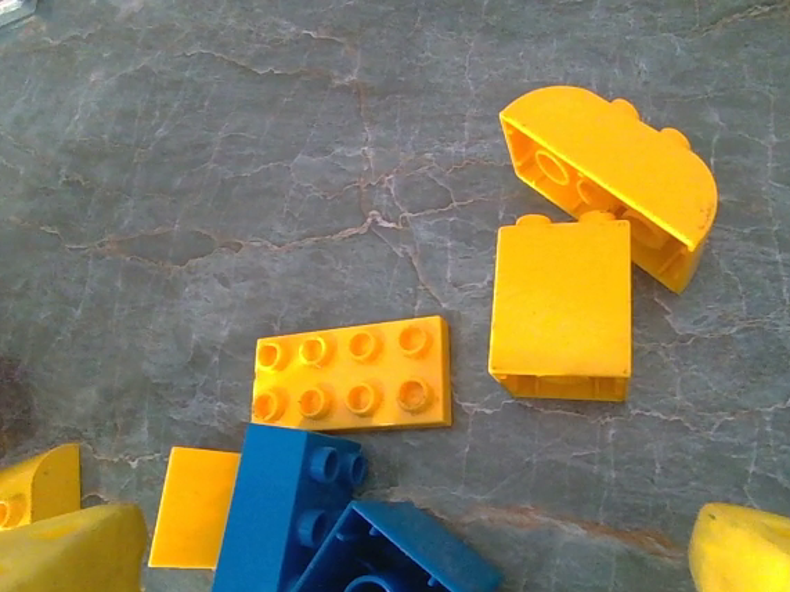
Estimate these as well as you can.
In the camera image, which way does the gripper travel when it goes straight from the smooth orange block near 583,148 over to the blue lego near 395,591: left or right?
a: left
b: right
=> a: left
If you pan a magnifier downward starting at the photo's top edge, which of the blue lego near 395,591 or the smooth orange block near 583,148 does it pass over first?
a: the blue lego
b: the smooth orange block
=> b: the smooth orange block
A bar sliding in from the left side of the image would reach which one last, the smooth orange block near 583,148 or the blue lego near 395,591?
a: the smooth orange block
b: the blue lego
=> a: the smooth orange block
